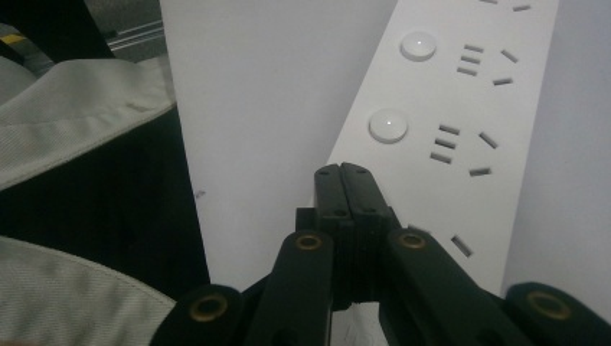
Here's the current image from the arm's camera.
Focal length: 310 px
width (the round button at x=389, y=118) = 1.4 centimeters
the round button at x=389, y=118 to the power strip at x=438, y=129 straight line = 1.9 centimeters
